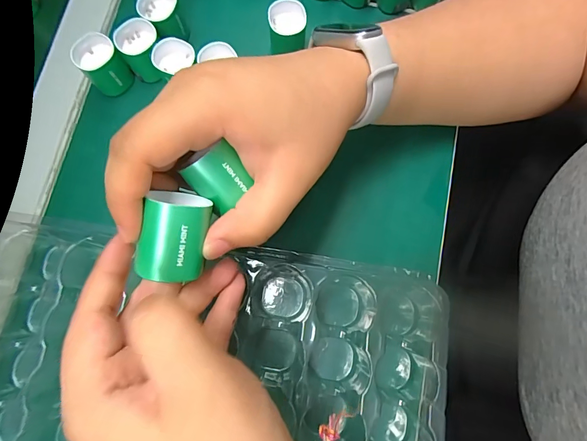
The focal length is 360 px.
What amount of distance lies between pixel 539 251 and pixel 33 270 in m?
0.327

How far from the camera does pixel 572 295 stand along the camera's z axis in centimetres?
18.4

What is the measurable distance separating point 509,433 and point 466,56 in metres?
0.300

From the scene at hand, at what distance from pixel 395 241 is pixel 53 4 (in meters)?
0.994

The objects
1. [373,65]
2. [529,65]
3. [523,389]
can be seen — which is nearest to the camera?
[373,65]

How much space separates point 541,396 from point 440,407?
0.052m

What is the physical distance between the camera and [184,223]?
0.502ft

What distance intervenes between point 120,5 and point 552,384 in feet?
1.345

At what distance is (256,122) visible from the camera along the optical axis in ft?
0.502

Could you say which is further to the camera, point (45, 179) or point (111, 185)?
point (45, 179)

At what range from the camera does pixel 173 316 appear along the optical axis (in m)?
0.121

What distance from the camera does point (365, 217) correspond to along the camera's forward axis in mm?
272

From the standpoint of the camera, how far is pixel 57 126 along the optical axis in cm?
28.8

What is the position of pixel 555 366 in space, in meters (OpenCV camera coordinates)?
(0.134, 0.075, 0.184)

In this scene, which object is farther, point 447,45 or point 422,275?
point 422,275

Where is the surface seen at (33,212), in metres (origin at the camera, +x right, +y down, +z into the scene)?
(-0.194, -0.006, 0.269)

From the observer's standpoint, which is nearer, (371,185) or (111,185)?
(111,185)

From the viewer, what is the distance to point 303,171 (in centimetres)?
16.6

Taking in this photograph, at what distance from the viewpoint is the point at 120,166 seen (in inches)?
5.47

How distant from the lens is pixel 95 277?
0.158m

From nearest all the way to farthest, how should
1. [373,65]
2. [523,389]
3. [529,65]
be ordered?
[373,65]
[523,389]
[529,65]

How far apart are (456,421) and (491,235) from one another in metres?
0.171

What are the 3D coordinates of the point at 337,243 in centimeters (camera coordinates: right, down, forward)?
(3.2, 1.7, 26.6)
